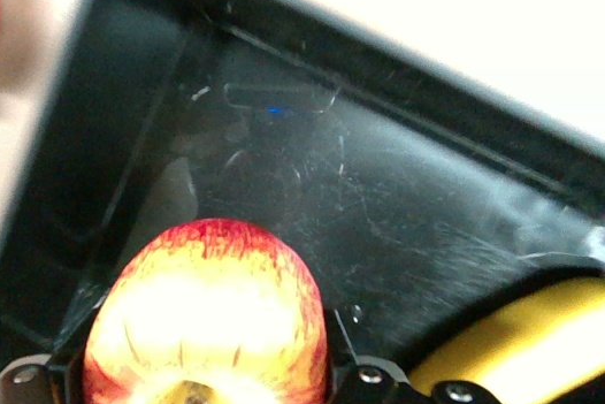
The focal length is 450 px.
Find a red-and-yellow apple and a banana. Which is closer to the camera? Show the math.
Red-and-yellow apple: at (207, 330), depth ≈ 11.0 cm
Banana: at (523, 351), depth ≈ 20.7 cm
Depths: 11.0 < 20.7
Closer: red-and-yellow apple
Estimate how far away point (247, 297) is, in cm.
11.3
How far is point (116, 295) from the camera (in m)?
0.12
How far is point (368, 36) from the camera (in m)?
0.14
